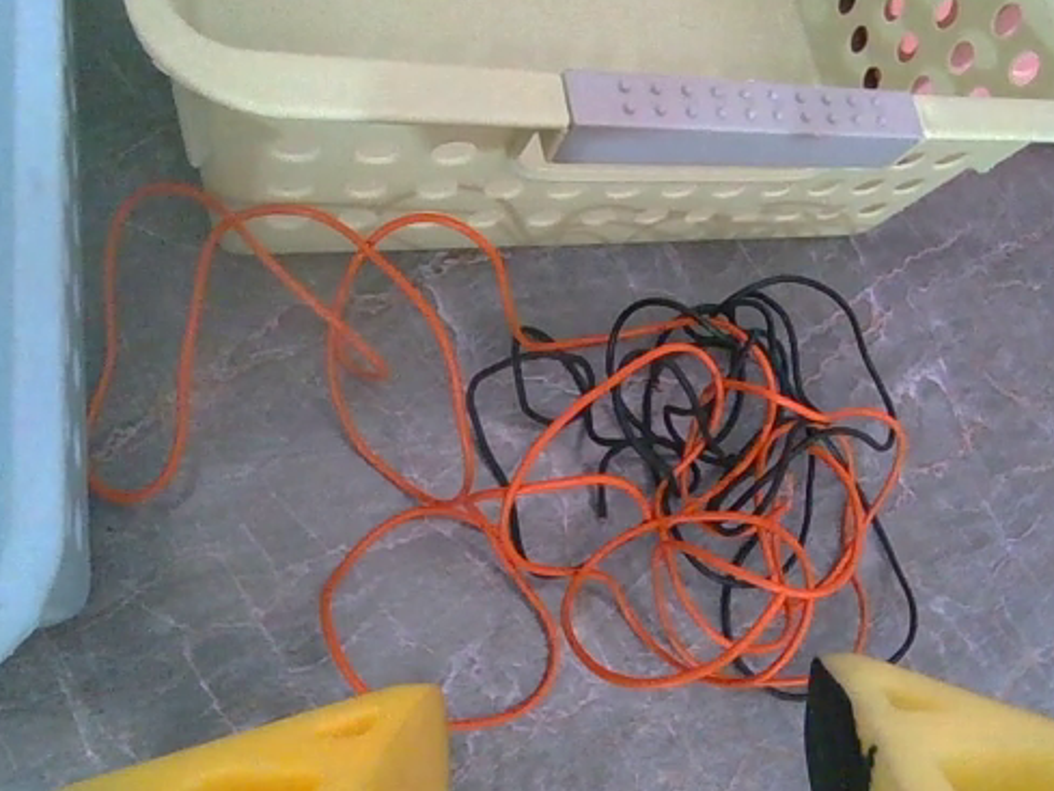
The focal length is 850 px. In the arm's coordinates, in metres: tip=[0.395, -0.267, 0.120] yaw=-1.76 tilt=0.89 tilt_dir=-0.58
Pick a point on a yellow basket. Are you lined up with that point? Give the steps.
Yellow basket: at (406, 9)
Spot straight below the gripper: (427, 702)
Error right in the picture ≈ -0.020 m
Error up in the picture ≈ 0.176 m
Picture right, in the arm's axes = (cos(yaw), sin(yaw)) = (cos(-1.76), sin(-1.76)) = (-0.188, -0.982)
Picture up, in the arm's axes = (-sin(yaw), cos(yaw)) = (0.982, -0.188)
Move = error right × picture right + error up × picture up = -0.020 × (-0.188, -0.982) + 0.176 × (0.982, -0.188) = (0.177, -0.013) m
Goal = tip + move = (0.395, -0.267) + (0.177, -0.013) = (0.572, -0.280) m
Distance to move = √(0.177² + (-0.013)²) = 0.177 m
Lined up (within 0.02 m)? 0.177 ≥ 0.02, so no
